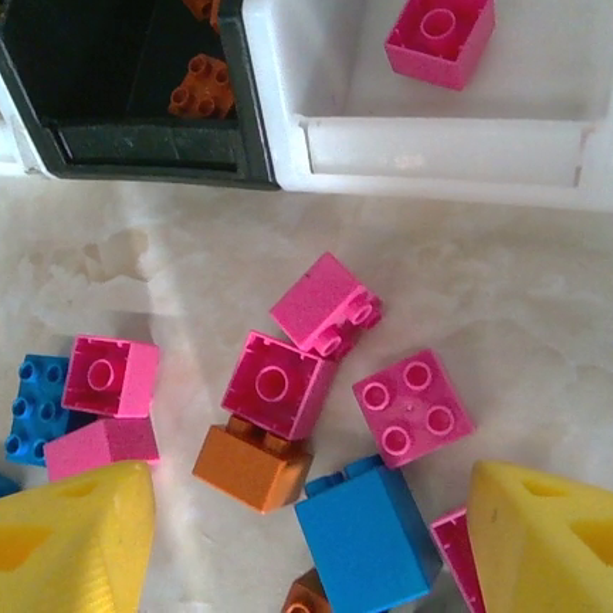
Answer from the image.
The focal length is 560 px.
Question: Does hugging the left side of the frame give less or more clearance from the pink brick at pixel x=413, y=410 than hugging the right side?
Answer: more

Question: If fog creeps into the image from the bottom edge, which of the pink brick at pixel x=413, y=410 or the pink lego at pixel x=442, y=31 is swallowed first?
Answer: the pink brick

